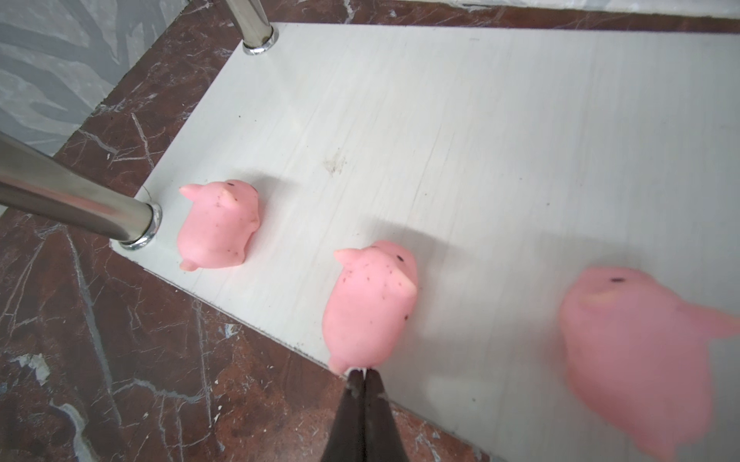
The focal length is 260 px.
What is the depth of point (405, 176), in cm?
13.5
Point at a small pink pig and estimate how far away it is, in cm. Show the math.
Pixel: (222, 222)
Edge pixels: (213, 182), (222, 267)
Apparent size = √((222 − 213)² + (267 − 182)²) = 85 px
Actual size ≈ 3.9 cm
Distance = focal length × actual size / apparent size = 260 × 3.9 / 85 = 11.9 cm
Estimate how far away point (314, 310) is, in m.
0.12
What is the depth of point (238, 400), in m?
0.18
